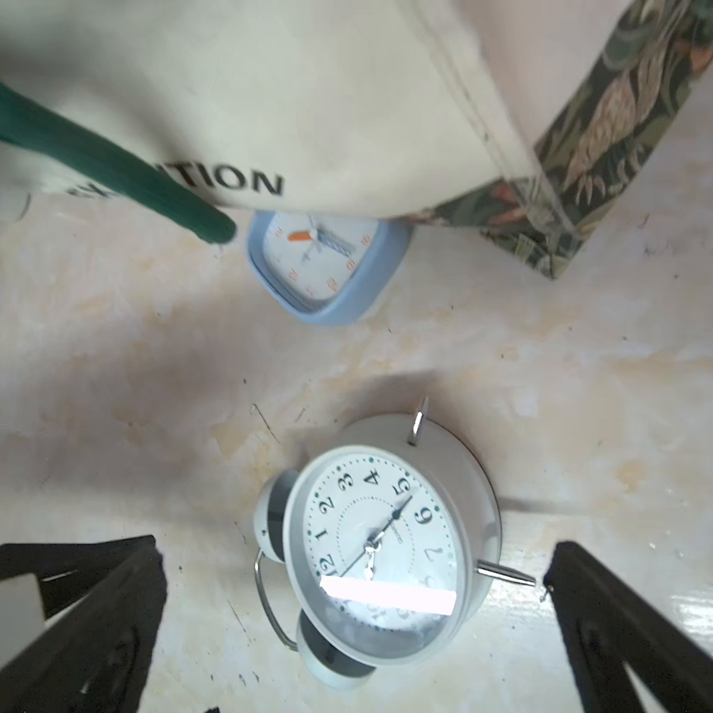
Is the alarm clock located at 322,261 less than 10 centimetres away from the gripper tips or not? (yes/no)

no

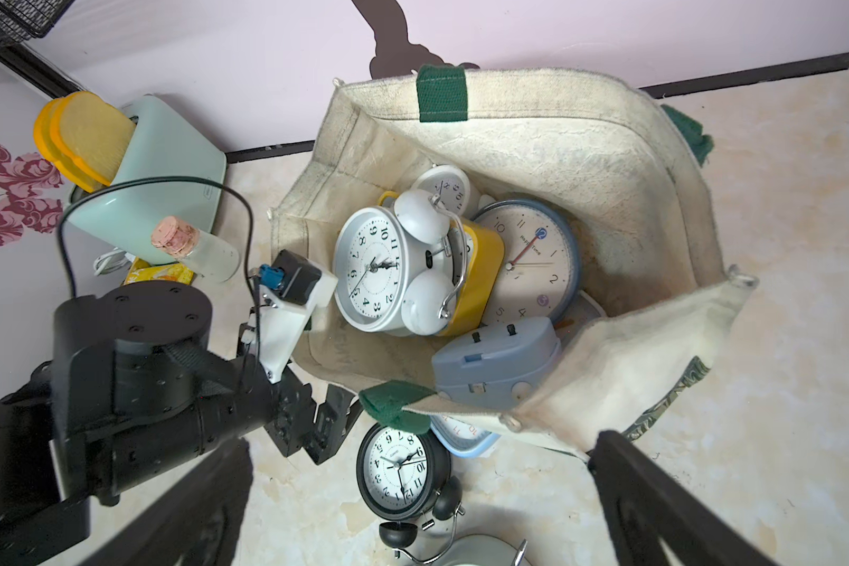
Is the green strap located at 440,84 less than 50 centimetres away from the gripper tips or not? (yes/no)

yes

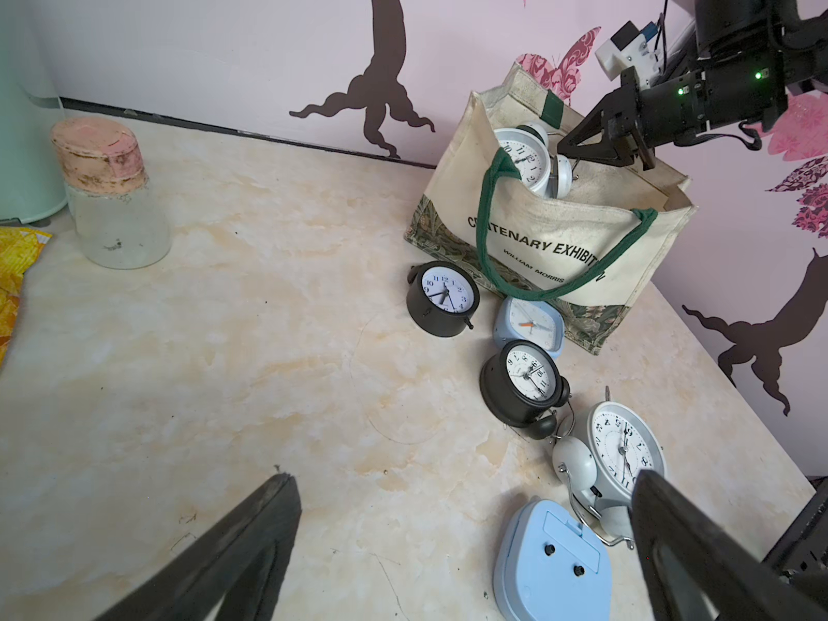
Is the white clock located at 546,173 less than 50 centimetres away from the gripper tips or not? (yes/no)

yes

